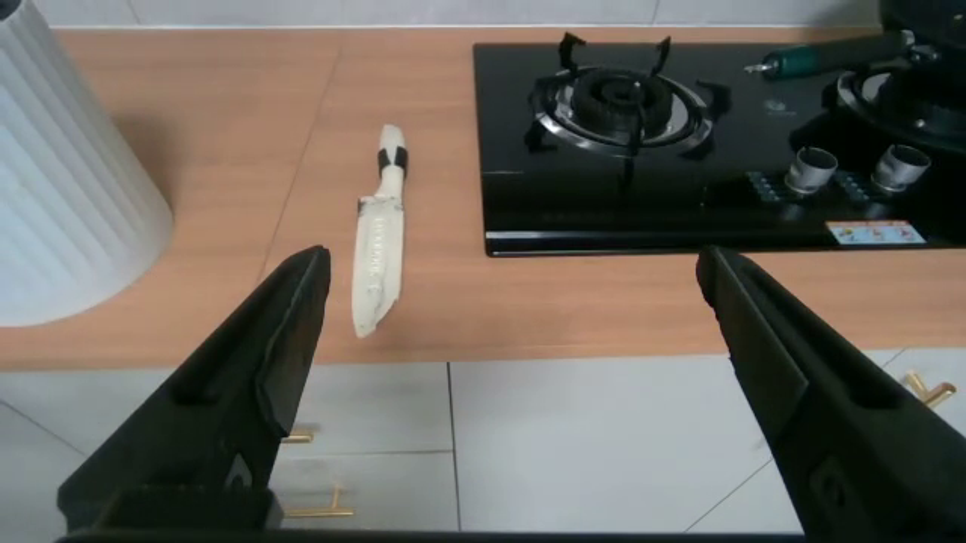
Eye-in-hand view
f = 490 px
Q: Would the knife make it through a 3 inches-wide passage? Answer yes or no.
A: yes
